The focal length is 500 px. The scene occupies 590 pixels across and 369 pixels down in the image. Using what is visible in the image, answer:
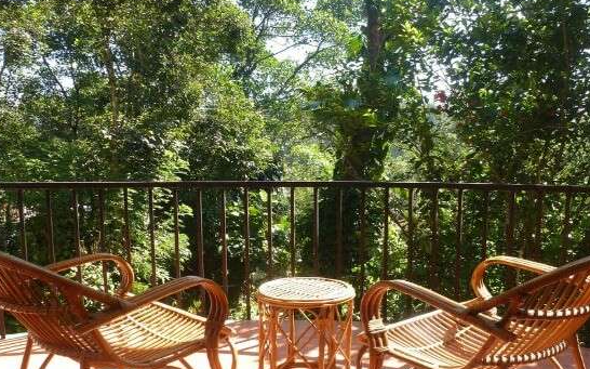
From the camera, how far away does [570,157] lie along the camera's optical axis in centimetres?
510

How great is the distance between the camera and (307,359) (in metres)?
2.52

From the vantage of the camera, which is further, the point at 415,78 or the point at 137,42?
the point at 137,42

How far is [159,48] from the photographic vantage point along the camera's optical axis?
10.5 m

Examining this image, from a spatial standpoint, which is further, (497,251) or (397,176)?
(397,176)

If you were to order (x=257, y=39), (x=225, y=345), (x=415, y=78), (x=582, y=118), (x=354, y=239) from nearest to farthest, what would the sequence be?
(x=225, y=345) < (x=582, y=118) < (x=415, y=78) < (x=354, y=239) < (x=257, y=39)

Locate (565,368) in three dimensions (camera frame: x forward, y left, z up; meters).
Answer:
(2.49, -1.39, -0.94)

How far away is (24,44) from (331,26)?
9.49 m

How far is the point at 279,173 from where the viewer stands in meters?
12.6

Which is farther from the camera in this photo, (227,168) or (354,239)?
(227,168)

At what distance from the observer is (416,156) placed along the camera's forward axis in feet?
21.1

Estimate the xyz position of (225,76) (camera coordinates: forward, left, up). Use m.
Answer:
(12.52, 1.70, 2.65)

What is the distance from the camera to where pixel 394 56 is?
6251mm

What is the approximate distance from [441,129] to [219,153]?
5.86 m

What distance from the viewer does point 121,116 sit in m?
10.1

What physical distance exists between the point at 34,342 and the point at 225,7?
439 inches

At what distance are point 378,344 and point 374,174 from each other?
5.37 m

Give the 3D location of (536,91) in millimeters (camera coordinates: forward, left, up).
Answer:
(5050, -2462, 946)

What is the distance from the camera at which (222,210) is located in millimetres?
3040

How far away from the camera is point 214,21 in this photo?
1152 centimetres

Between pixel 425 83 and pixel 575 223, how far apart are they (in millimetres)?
2383

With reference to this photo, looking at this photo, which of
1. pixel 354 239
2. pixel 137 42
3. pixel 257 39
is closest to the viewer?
pixel 354 239

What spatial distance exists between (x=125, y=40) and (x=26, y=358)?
936 cm
